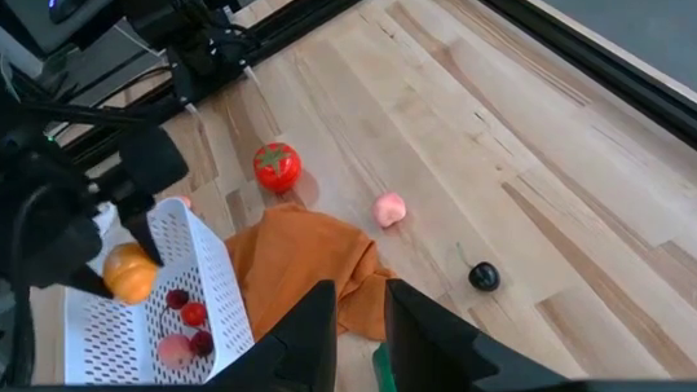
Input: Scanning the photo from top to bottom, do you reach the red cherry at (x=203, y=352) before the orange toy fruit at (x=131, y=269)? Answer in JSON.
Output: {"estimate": "no"}
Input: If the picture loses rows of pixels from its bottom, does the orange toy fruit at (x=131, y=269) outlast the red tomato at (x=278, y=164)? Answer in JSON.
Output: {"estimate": "no"}
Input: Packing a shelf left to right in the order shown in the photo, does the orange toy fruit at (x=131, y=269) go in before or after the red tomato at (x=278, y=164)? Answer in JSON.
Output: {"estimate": "before"}
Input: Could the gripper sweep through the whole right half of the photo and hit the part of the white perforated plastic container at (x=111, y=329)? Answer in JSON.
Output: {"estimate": "no"}
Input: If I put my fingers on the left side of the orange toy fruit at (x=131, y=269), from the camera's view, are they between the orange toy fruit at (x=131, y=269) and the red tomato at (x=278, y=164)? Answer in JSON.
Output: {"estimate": "no"}
